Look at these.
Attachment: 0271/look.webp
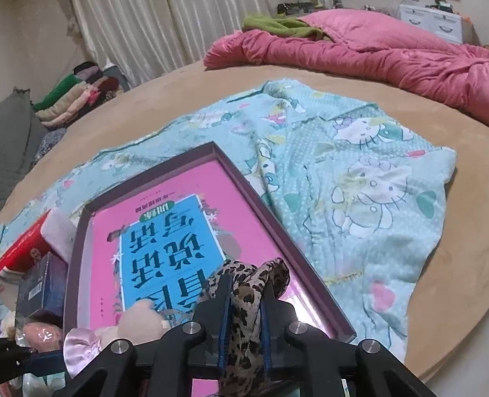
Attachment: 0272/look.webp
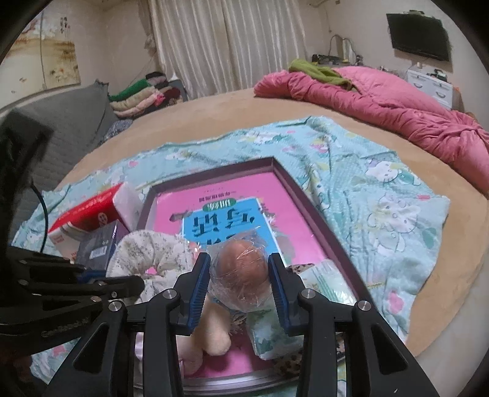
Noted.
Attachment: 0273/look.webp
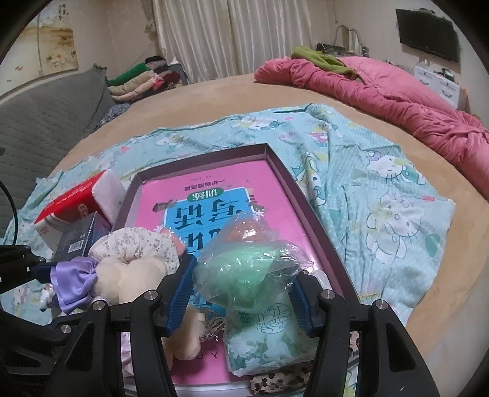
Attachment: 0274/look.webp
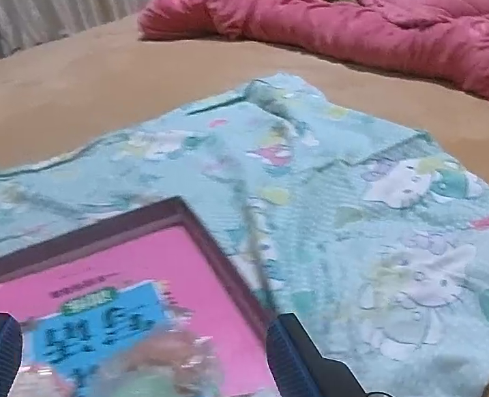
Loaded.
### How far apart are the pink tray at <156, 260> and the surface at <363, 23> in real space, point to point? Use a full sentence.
A string stretched from the pink tray at <156, 260> to the surface at <363, 23> would measure 0.579 meters.

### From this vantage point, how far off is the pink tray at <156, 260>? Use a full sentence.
The pink tray at <156, 260> lies at roughly 0.351 meters from the camera.

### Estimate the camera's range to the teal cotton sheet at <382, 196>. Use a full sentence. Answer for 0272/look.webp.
The camera sees the teal cotton sheet at <382, 196> at a depth of 0.230 meters.

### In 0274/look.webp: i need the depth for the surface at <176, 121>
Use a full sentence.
Along the camera's viewing axis, the surface at <176, 121> is 0.610 meters out.

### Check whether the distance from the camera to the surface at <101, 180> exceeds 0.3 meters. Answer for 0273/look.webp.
No

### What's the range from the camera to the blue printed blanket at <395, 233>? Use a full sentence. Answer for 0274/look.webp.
Along the camera's viewing axis, the blue printed blanket at <395, 233> is 0.338 meters out.

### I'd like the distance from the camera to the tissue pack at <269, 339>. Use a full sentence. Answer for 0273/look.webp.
The distance between the camera and the tissue pack at <269, 339> comes out to 0.087 meters.

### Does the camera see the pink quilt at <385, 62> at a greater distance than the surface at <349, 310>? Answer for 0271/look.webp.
Yes

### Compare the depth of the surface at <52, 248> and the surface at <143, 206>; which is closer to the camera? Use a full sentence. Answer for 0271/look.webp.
Of the surface at <143, 206> and the surface at <52, 248>, the one nearer the lens is the surface at <52, 248>.

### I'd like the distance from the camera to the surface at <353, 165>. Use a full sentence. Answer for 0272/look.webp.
The surface at <353, 165> sits 0.292 meters from the camera.

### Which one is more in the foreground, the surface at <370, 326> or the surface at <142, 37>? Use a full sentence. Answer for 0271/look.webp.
Of the surface at <370, 326> and the surface at <142, 37>, the lower depth value goes to the surface at <370, 326>.

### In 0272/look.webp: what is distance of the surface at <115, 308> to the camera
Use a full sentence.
The camera sees the surface at <115, 308> at a depth of 0.060 meters.

